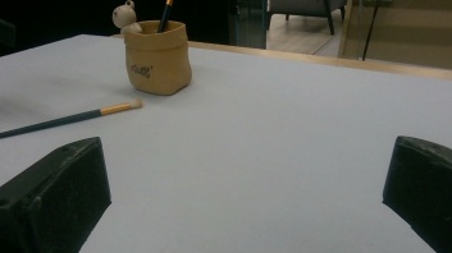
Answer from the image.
the tan pouch-shaped holder at (156, 58) width (centimetres): 7.9
depth reading for the tan pouch-shaped holder at (156, 58) (centimetres): 32.9
the makeup brush at (67, 119) z distance from camera (centimetres): 31.3
